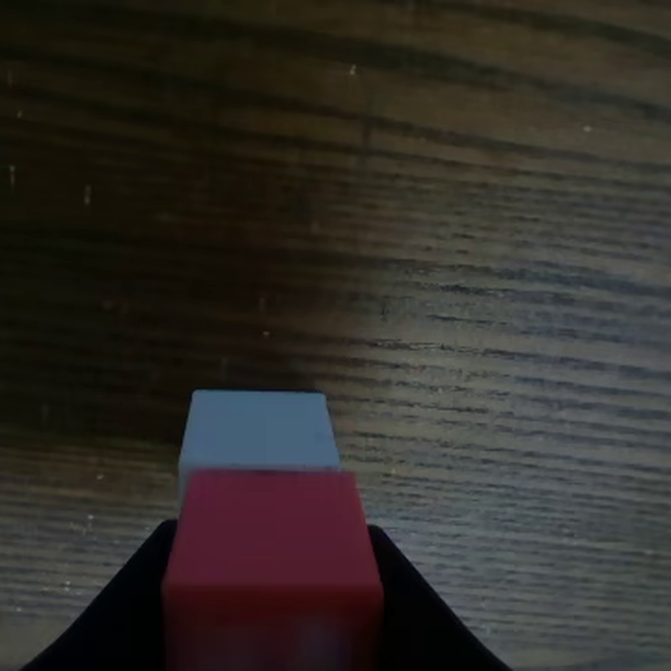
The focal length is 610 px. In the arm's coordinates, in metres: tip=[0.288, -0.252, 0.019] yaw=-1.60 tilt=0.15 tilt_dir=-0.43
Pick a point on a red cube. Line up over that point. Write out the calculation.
Red cube: pixel (274, 578)
Going straight down, the gripper lands at: (260, 463)
Offset right in the picture ≈ 0.000 m
Offset up in the picture ≈ 0.016 m, after correcting for the viewing angle (in raw pixels, the point is below the landing spot)
Picture right, in the arm's axes = (cos(yaw), sin(yaw)) = (cos(-1.60), sin(-1.60)) = (-0.029, -1.000)
Picture up, in the arm's axes = (-sin(yaw), cos(yaw)) = (1.000, -0.029)
Move = offset right * picture right + offset up * picture up = 0.000 * (-0.029, -1.000) + 0.016 * (1.000, -0.029) = (0.016, 0.000) m
Target = tip + move = (0.288, -0.252) + (0.016, 0.000) = (0.304, -0.252) m
Length of the move = sqrt(0.016^2 + 0.000^2) = 0.016 m
Already lined up (within 0.02 m)? 0.016 < 0.02, so yes
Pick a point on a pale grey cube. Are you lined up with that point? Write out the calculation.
Pale grey cube: pixel (260, 433)
Going straight down, the gripper lands at: (260, 463)
Offset right in the picture ≈ -0.001 m
Offset up in the picture ≈ 0.017 m
Picture right, in the arm's axes = (cos(yaw), sin(yaw)) = (cos(-1.60), sin(-1.60)) = (-0.029, -1.000)
Picture up, in the arm's axes = (-sin(yaw), cos(yaw)) = (1.000, -0.029)
Move = offset right * picture right + offset up * picture up = -0.001 * (-0.029, -1.000) + 0.017 * (1.000, -0.029) = (0.017, 0.001) m
Target = tip + move = (0.288, -0.252) + (0.017, 0.001) = (0.305, -0.251) m
Length of the move = sqrt(0.017^2 + 0.001^2) = 0.017 m
Lined up (within 0.02 m)? 0.017 < 0.02, so yes
